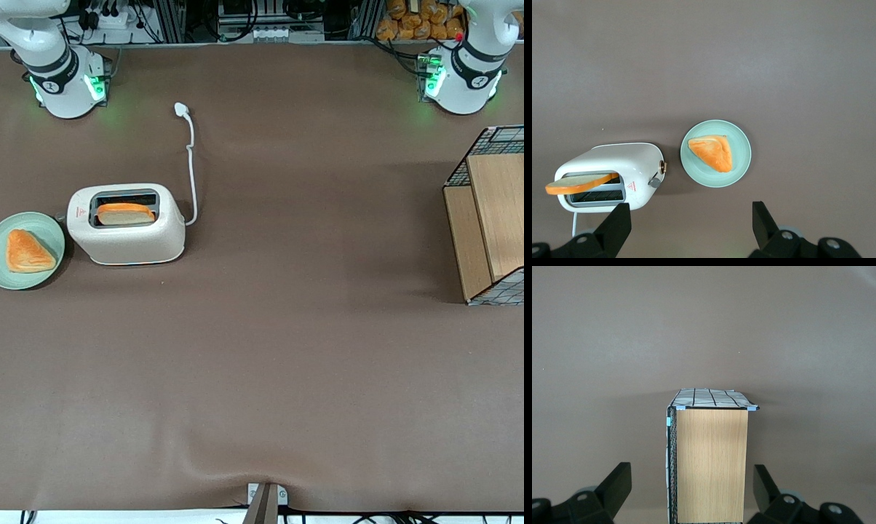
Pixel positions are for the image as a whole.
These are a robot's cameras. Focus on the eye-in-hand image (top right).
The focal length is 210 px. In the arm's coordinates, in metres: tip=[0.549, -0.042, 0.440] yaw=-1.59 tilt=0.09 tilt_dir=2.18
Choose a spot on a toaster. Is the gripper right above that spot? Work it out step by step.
Toaster: at (634, 161)
Where the gripper would land: (714, 119)
Error right in the image ≈ -0.181 m
Error up in the image ≈ -0.073 m
Image right, in the arm's axes = (cos(yaw), sin(yaw)) = (cos(-1.59), sin(-1.59)) = (-0.019, -1.000)
Image up, in the arm's axes = (-sin(yaw), cos(yaw)) = (1.000, -0.019)
Move = error right · image right + error up · image up = -0.181 · (-0.019, -1.000) + (-0.073) · (1.000, -0.019) = (-0.070, 0.182) m
Goal = tip + move = (0.549, -0.042) + (-0.070, 0.182) = (0.479, 0.140) m
Length of the move = √((-0.070)² + 0.182²) = 0.195 m
Lined up (within 0.02 m)? 0.195 ≥ 0.02, so no
